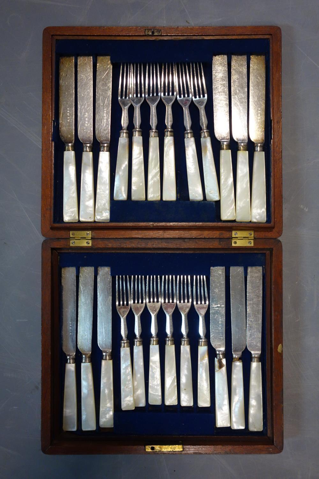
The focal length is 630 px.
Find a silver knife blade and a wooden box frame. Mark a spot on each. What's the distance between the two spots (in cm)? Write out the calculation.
Silver knife blade: pixel (85, 309), depth ≈ 81.2 cm
Wooden box frame: pixel (161, 242), depth ≈ 80.1 cm
Difference across the image ≈ 13.2 cm
Depth difference = 81.2 − 80.1 = 1.1 cm
Distance = √(difference across the image² + depth difference²) = √(13.2² + 1.1²) = 13.2 cm
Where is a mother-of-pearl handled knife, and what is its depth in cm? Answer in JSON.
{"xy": [67, 138], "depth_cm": 81.4}
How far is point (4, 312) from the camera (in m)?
0.850
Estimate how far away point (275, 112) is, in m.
0.799
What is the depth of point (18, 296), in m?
0.851
